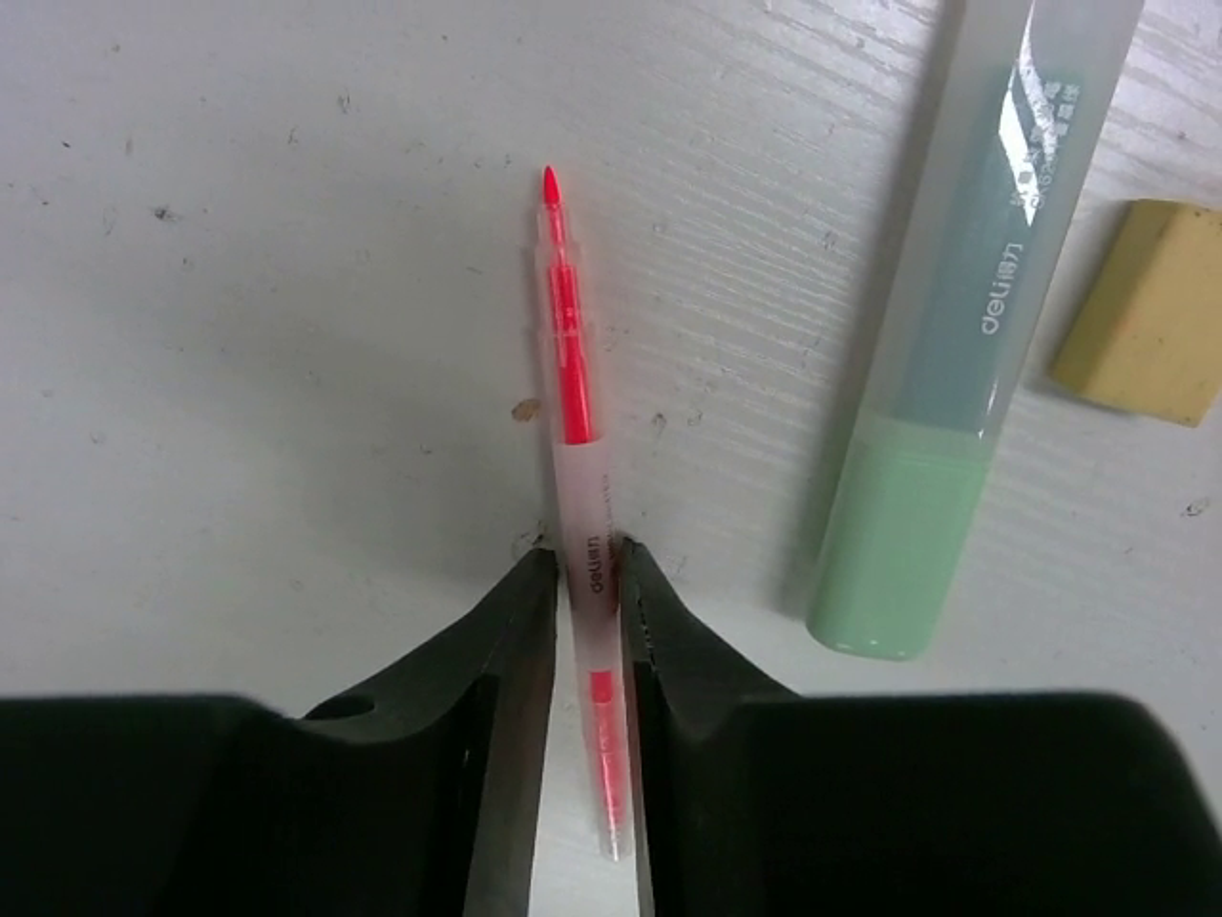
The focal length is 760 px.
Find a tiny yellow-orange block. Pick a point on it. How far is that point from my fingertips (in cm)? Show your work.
Where the fingertips would meet: at (587, 561), depth ≈ 14.9 cm
Tiny yellow-orange block: at (1142, 344), depth ≈ 11.9 cm
Forward = object depth − fingertip depth = 11.9 − 14.9 = -3.0 cm
Right of the fingertips ≈ 9.0 cm
Down from the fingertips ≈ -3.8 cm
Total distance = √(forward² + right² + down²) = √((-3.0)² + 9.0² + (-3.8)²) = 10.2 cm
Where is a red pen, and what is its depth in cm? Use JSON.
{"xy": [579, 444], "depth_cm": 13.5}
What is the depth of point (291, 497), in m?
0.15
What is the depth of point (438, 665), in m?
0.09
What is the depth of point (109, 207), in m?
0.13
